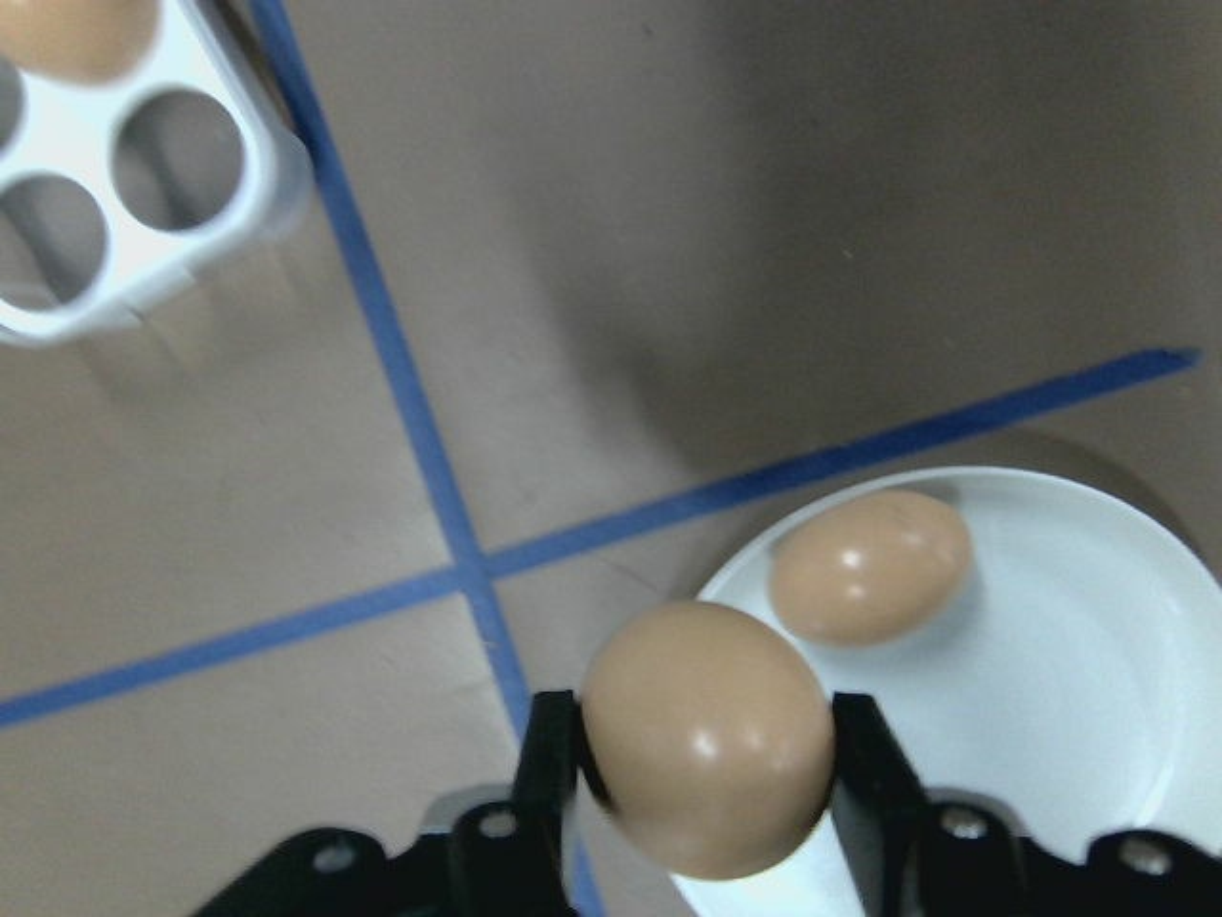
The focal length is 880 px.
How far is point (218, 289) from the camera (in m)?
0.275
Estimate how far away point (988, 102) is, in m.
0.251
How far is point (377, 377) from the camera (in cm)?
27.7
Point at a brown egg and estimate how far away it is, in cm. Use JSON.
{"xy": [707, 738], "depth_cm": 13.2}
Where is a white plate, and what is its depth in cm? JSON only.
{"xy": [1089, 688], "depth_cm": 27.8}
